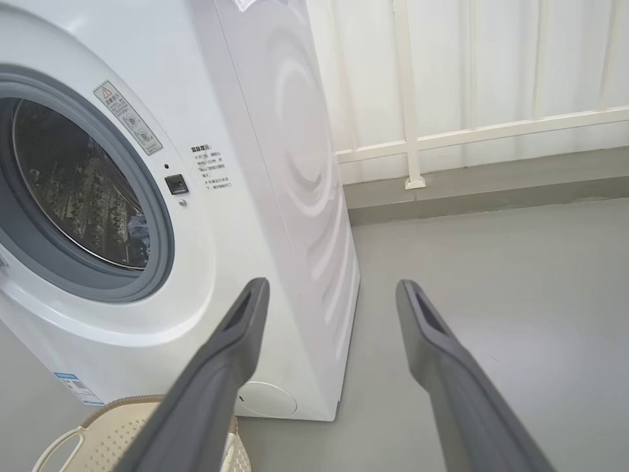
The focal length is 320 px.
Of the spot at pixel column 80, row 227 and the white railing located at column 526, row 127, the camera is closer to the spot at pixel column 80, row 227.
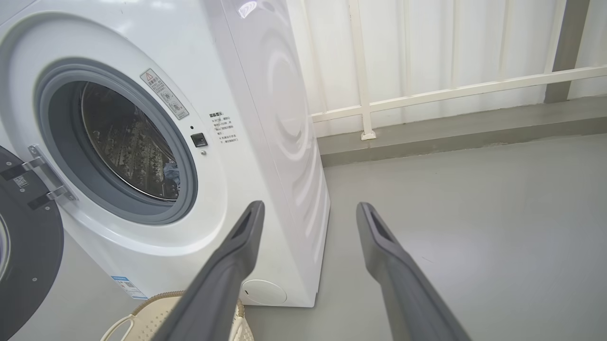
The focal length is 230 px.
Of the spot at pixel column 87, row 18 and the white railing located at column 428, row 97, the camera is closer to the spot at pixel column 87, row 18.
